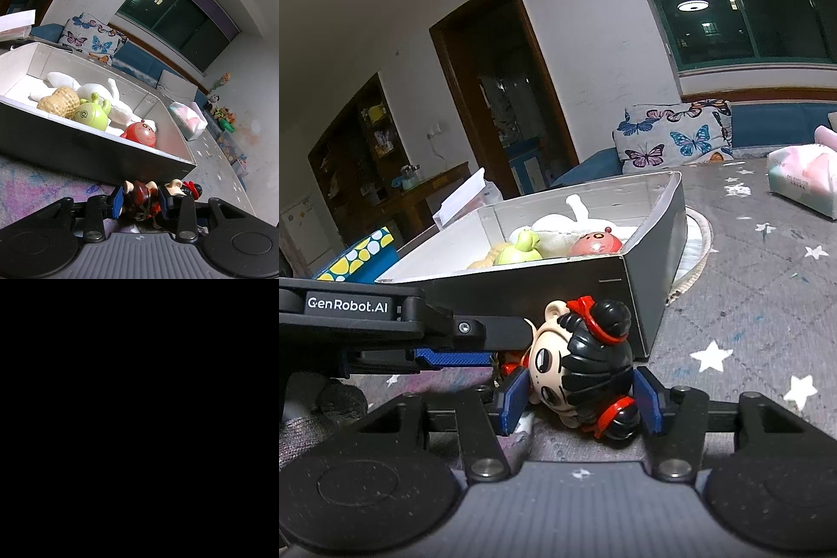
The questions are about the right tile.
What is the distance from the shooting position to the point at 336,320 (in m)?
0.101

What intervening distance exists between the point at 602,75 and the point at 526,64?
79.15 inches

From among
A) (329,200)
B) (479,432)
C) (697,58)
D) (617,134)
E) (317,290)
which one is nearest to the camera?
(479,432)

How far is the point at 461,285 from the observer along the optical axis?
22.5 cm

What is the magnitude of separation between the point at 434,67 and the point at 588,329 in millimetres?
2933

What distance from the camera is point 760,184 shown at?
1.251 feet

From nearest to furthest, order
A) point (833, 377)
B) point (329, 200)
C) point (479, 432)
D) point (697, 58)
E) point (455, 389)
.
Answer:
point (479, 432), point (833, 377), point (455, 389), point (697, 58), point (329, 200)

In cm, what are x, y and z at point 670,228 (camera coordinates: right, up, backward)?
(8.2, 3.8, -22.4)

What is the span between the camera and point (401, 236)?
3784mm

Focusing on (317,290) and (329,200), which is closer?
(317,290)

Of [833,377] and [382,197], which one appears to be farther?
[382,197]

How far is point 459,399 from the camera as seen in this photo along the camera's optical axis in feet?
0.291

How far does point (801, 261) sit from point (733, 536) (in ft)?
0.855

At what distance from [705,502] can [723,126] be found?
5.885ft

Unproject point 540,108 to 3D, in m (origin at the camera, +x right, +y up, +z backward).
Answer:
(-0.250, 2.168, -3.662)

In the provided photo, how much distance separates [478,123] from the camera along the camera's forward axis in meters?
2.410

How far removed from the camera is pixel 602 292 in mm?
175

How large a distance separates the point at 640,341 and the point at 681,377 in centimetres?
3.3

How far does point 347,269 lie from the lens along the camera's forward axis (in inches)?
18.19

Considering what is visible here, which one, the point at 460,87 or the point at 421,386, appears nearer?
the point at 421,386

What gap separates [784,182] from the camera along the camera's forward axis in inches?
11.95

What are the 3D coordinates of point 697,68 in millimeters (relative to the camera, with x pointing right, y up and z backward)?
(1013, 1616, -1864)

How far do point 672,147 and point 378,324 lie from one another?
5.463ft
